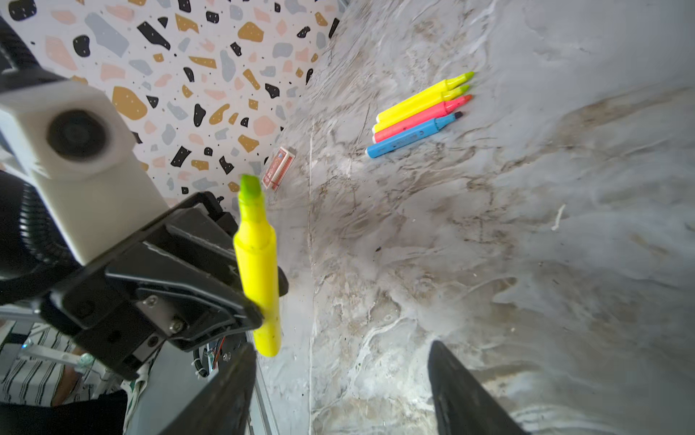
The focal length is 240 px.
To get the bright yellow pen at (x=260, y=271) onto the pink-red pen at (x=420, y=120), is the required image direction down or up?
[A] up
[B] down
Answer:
A
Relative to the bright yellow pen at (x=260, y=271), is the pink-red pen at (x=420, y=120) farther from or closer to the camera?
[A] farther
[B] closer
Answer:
A
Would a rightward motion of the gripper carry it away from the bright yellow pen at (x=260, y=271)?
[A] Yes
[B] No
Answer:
A
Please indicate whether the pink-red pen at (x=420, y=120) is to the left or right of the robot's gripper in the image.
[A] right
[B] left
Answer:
A
